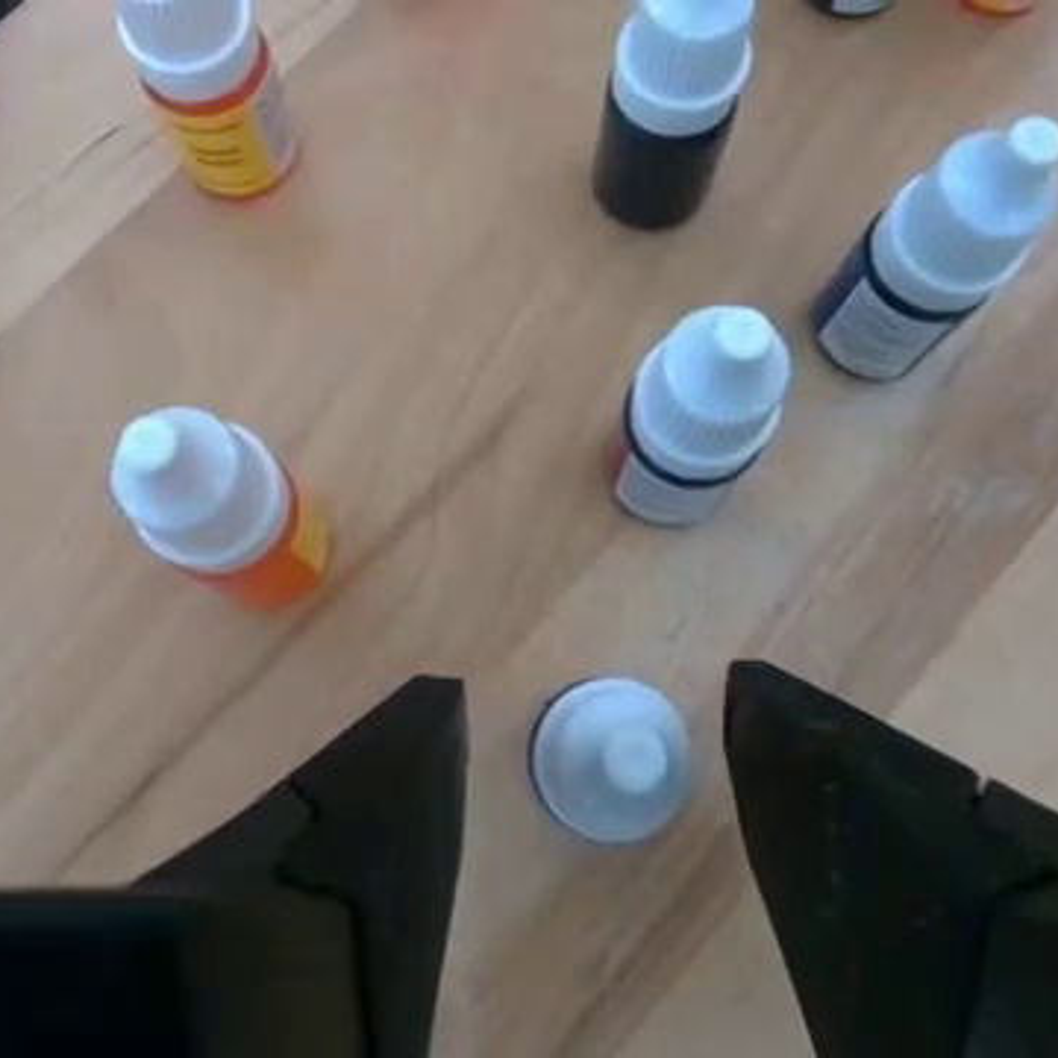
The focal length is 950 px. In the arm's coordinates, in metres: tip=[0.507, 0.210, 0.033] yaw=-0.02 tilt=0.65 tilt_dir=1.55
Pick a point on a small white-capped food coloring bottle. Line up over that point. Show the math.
Small white-capped food coloring bottle: at (606, 756)
Going straight down, the gripper lands at: (599, 695)
Offset right in the picture ≈ -0.001 m
Offset up in the picture ≈ -0.007 m
Picture right, in the arm's axes = (cos(yaw), sin(yaw)) = (cos(-0.02), sin(-0.02)) = (1.000, -0.020)
Picture up, in the arm's axes = (-sin(yaw), cos(yaw)) = (0.020, 1.000)
Move = offset right * picture right + offset up * picture up = -0.001 * (1.000, -0.020) + (-0.007) * (0.020, 1.000) = (-0.001, -0.007) m
Target = tip + move = (0.507, 0.210) + (-0.001, -0.007) = (0.506, 0.203) m
Length of the move = sqrt((-0.001)^2 + (-0.007)^2) = 0.007 m
Lined up to begin with (within 0.02 m)? 0.007 < 0.02, so yes
